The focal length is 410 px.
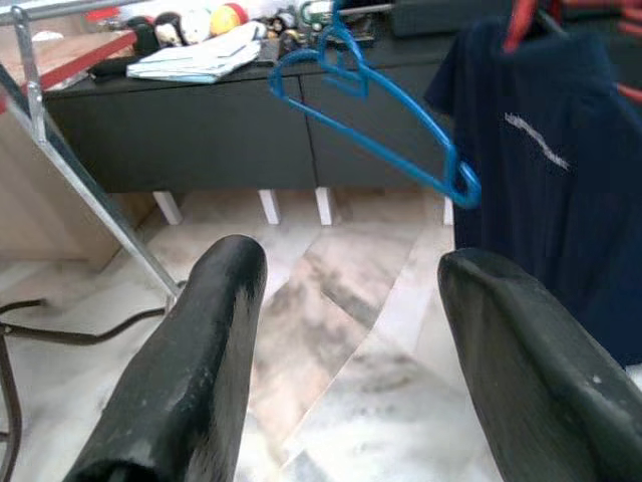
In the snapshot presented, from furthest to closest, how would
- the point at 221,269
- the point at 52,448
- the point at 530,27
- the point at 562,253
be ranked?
the point at 52,448 > the point at 562,253 > the point at 530,27 > the point at 221,269

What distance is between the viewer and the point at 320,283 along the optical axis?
1162 mm

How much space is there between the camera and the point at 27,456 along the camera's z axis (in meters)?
0.891

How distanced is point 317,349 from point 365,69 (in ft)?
2.514

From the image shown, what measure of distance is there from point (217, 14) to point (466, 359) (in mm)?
1315

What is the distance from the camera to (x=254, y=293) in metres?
0.095

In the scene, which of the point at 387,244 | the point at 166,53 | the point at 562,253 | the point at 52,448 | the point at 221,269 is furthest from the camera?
the point at 387,244

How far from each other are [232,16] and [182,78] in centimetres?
33.4

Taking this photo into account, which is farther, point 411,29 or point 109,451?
point 411,29

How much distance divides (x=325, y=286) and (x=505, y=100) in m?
0.811

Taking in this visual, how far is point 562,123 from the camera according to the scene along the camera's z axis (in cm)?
34.2

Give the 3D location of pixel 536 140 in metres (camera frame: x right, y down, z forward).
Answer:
(0.193, -0.095, 0.380)

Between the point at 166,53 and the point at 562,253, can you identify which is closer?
the point at 562,253

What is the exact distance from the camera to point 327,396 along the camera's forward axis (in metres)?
0.908

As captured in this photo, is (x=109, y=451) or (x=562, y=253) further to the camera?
(x=562, y=253)

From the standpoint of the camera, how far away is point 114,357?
105.9 centimetres

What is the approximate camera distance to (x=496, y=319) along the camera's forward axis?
7.4cm

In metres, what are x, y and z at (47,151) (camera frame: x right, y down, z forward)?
(-0.364, -0.119, 0.528)

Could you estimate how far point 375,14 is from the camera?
106.6 centimetres

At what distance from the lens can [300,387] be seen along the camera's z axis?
934mm

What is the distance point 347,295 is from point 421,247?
27.5cm

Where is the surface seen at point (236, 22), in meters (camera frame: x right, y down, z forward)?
(-0.264, -0.633, 1.172)
